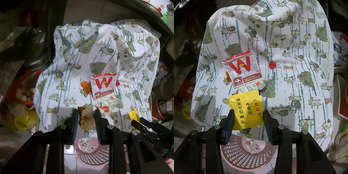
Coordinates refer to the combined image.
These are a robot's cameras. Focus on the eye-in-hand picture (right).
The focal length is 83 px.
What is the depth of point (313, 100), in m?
0.20
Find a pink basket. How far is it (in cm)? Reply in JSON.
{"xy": [235, 157], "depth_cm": 30.4}
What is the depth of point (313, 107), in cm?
19.3
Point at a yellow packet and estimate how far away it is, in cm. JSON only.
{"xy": [247, 109], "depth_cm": 12.4}
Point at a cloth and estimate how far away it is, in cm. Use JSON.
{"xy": [296, 40], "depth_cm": 24.0}
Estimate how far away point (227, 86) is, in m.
0.31
